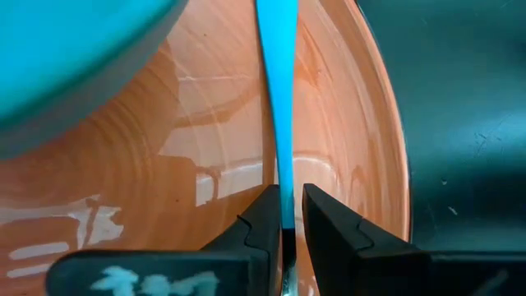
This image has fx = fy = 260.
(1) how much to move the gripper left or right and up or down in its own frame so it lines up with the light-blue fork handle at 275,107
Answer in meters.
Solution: 0.006 m left / 0.034 m up
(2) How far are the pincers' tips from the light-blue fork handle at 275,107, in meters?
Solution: 0.036 m
